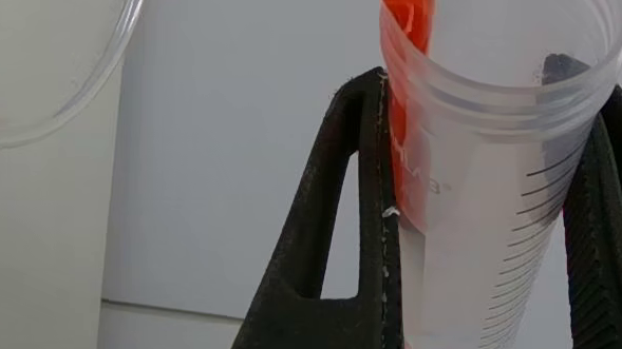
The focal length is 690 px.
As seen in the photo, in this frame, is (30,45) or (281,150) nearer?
(30,45)

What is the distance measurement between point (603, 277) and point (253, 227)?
332mm

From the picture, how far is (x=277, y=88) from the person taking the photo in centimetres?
37.5

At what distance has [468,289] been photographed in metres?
0.100

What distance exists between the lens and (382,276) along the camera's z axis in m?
0.070

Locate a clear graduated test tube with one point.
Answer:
[475, 202]

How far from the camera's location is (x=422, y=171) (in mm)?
84

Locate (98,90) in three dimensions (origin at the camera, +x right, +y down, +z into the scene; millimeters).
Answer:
(-101, -42, 350)

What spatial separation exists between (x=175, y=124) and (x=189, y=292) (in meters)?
0.094

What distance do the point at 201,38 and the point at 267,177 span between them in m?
0.083

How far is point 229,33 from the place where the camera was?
37.4cm

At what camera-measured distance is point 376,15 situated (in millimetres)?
358

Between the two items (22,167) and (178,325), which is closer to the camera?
(22,167)

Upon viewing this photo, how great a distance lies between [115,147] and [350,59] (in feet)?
0.427

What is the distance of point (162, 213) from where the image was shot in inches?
15.71

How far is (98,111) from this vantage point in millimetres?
354

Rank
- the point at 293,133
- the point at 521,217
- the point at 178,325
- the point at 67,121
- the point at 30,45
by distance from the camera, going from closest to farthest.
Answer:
the point at 521,217 → the point at 30,45 → the point at 67,121 → the point at 293,133 → the point at 178,325

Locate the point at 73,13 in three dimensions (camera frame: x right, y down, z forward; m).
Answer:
(-0.103, -0.072, 0.316)
